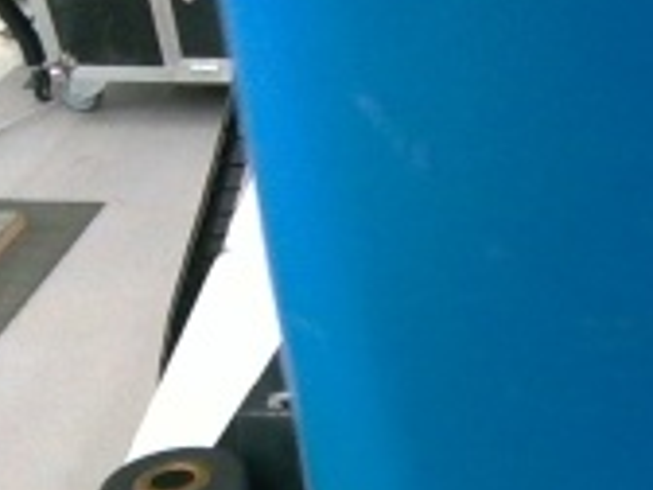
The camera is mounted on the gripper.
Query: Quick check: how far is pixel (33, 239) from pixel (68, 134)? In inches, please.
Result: Roughly 18.2 in.
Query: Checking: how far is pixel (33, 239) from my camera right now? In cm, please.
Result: Approximately 171.5 cm.
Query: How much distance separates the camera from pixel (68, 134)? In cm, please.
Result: It's about 210.6 cm away.
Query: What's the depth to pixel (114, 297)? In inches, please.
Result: Looks like 59.9 in.
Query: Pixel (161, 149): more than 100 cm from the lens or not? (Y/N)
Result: Y
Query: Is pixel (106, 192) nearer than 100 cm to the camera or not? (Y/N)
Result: N
